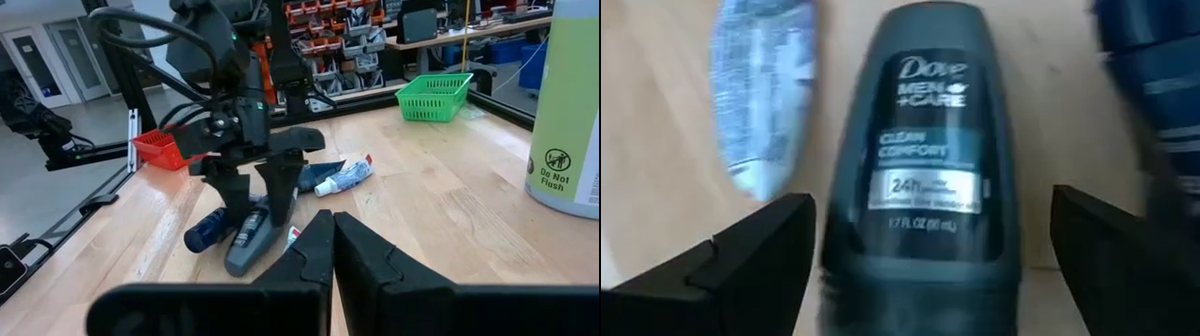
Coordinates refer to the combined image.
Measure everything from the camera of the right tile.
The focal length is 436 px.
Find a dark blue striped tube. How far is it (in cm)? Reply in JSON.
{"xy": [1191, 80], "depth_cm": 8.1}
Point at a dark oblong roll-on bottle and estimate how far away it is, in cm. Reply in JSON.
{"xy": [923, 166], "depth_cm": 9.5}
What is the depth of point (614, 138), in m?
0.168
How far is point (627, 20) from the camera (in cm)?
17.4
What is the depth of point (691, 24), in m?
0.164
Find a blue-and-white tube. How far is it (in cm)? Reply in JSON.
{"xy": [766, 55], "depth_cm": 13.2}
